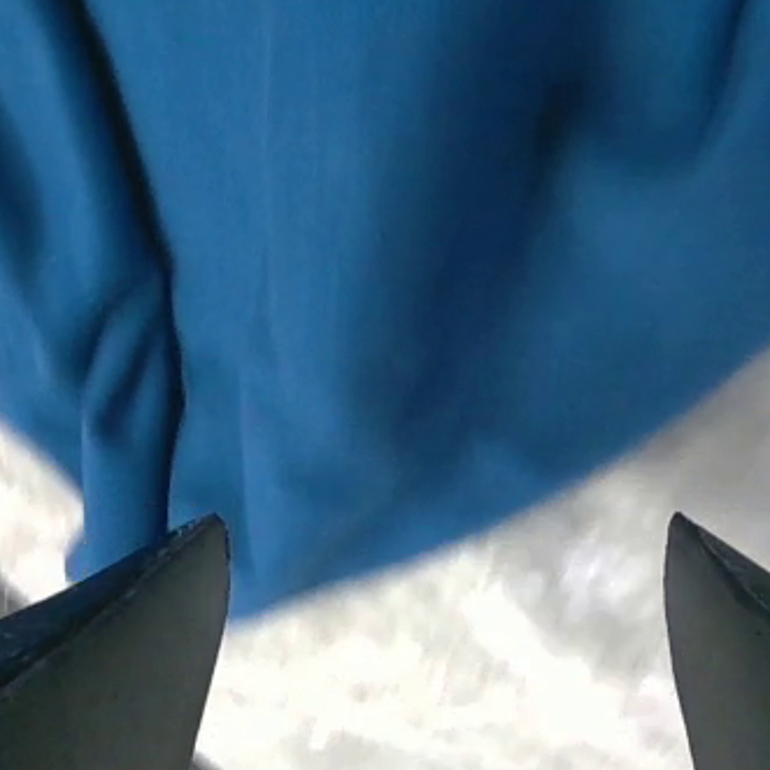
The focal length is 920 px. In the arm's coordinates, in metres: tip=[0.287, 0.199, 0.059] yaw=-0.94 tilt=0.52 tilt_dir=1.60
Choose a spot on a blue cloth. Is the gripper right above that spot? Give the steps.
Blue cloth: at (540, 240)
Where the gripper would land: (514, 448)
Error right in the picture ≈ 0.006 m
Error up in the picture ≈ 0.044 m
Picture right, in the arm's axes = (cos(yaw), sin(yaw)) = (cos(-0.94), sin(-0.94)) = (0.590, -0.808)
Picture up, in the arm's axes = (-sin(yaw), cos(yaw)) = (0.808, 0.590)
Move = error right × picture right + error up × picture up = 0.006 × (0.590, -0.808) + 0.044 × (0.808, 0.590) = (0.039, 0.021) m
Target = tip + move = (0.287, 0.199) + (0.039, 0.021) = (0.326, 0.220) m
Length of the move = √(0.039² + 0.021²) = 0.044 m
Lined up (within 0.02 m)? 0.044 ≥ 0.02, so no
